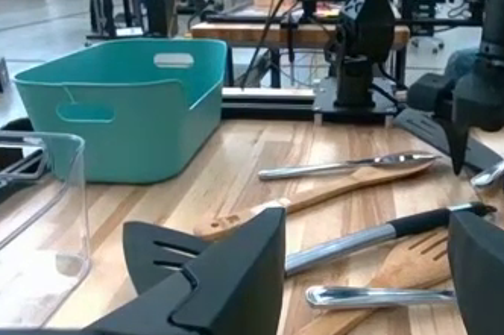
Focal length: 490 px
State whether the silvery metal handle at [325, 296] appears left or right of the gripper.
Answer:
left
For the fingers to point straight at the brown wooden slotted spatula at [416, 262], how much horizontal and vertical travel is needed (inches)? Leave out the unit. Count right and down as positive.
Answer:
[+2.4, +6.3]
wrist camera vertical offset from the tool axis to the silvery metal handle at [325, 296]
[inches] Leave out the unit. Use signs: + is down.
Answer:
+6.3
how far is the silvery metal handle at [325, 296] in front of gripper along the direction its pointing
[inches] Leave out the unit.
Answer:
7.9
If the hand keeps moving straight where it points, how far until the fingertips are level with the brown wooden slotted spatula at [416, 262] (inches)? Leave out the unit.
Answer:
9.7
